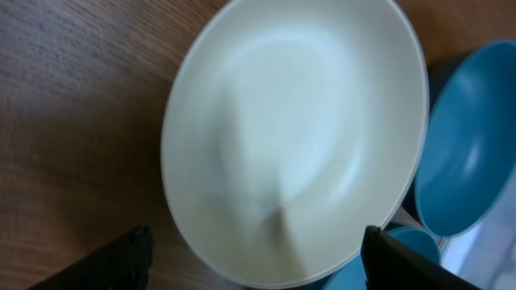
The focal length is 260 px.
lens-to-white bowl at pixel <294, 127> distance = 21.3 centimeters
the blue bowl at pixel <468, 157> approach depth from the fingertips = 21.1 centimeters
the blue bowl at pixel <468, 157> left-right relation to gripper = right
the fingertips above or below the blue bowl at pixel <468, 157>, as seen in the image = below
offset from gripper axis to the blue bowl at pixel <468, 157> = right: 25.9 centimeters and down: 8.2 centimeters
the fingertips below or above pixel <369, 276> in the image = above
